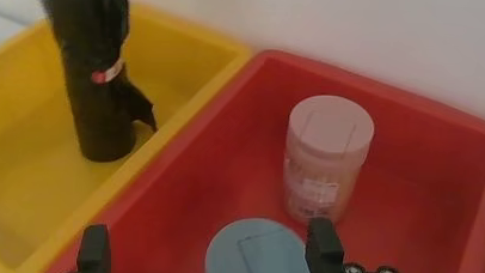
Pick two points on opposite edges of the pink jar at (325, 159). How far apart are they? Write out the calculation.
True span ≈ 4.5 cm
Opposite edges: (285, 154), (362, 164)
Span in the image = sqrt((362 - 285)^2 + (164 - 154)^2) = 78 px
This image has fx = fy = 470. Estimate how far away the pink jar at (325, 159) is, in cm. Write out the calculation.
Depth = focal length * true span / span in the image = 470 * 4.5 / 78 = 27.1 cm
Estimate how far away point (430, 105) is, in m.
0.311
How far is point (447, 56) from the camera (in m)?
0.310
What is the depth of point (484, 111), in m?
0.319
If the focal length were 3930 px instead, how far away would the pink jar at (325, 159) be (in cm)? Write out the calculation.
Depth = focal length * true span / span in the image = 3930 * 4.5 / 78 = 226.7 cm
